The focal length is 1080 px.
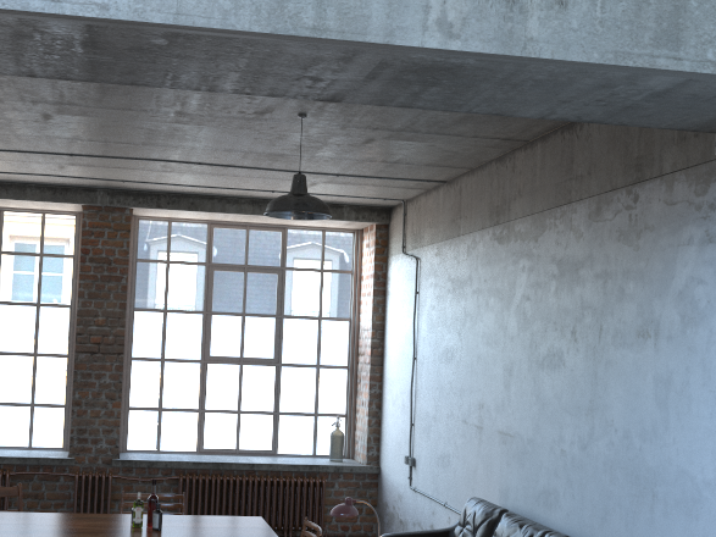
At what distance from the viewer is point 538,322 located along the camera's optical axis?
8.32 m

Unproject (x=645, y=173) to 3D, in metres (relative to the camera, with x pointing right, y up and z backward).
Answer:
(1.77, 0.58, -6.79)

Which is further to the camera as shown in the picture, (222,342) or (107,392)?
(222,342)

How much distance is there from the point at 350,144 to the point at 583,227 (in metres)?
2.31

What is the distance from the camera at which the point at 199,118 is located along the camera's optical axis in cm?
825

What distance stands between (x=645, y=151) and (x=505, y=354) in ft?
8.66

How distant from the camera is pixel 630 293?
22.6 ft

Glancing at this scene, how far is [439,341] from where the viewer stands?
1074cm

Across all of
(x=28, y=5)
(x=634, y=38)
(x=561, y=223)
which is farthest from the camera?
(x=561, y=223)

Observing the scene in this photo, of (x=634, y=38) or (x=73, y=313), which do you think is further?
(x=73, y=313)

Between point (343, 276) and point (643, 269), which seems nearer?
point (643, 269)

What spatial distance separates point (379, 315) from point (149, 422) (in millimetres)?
3088

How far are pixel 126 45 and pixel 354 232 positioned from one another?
922 cm

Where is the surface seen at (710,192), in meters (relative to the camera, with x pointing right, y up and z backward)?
(1.93, 0.42, -6.05)

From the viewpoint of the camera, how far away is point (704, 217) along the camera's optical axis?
610 centimetres

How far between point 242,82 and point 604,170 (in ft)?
10.3

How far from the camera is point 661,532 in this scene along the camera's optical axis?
20.8 ft

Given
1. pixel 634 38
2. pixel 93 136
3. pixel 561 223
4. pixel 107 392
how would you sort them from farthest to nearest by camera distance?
pixel 107 392, pixel 93 136, pixel 561 223, pixel 634 38

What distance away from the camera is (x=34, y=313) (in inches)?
503

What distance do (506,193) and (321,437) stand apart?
17.7ft

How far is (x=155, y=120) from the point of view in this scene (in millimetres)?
8353

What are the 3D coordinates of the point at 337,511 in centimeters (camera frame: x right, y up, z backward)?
(-17, -203, -900)

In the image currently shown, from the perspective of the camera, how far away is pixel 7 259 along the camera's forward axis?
1276cm
